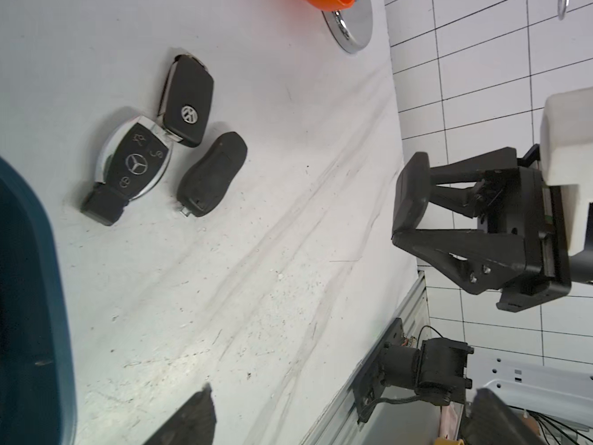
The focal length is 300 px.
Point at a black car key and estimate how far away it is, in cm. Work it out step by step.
Pixel: (205, 182)
Edge pixels: (181, 211), (244, 141)
Apparent size = √((244 − 181)² + (211 − 141)²) = 94 px
Actual size ≈ 8.5 cm
Depth = focal length × actual size / apparent size = 300 × 8.5 / 94 = 27.1 cm
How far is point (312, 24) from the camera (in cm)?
41.5
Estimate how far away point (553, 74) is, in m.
0.584
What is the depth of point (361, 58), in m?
0.516
